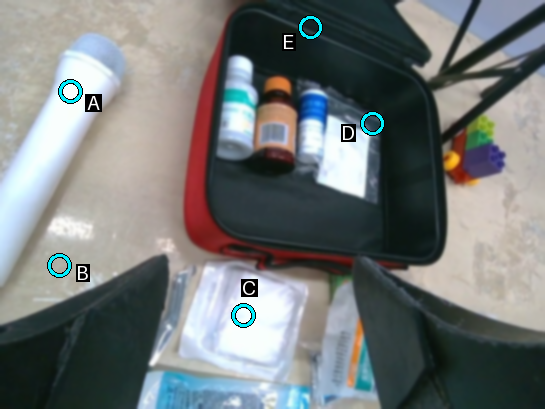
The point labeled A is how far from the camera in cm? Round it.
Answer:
Close to 26 centimetres.
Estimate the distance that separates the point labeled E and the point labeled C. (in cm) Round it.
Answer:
Roughly 28 centimetres in a straight line.
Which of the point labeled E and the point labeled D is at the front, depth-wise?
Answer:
The point labeled E.
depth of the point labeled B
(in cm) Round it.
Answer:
26 centimetres from the camera.
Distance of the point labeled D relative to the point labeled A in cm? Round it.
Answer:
roughly 33 centimetres
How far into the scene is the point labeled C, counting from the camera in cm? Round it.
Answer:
Estimated at 29 centimetres.
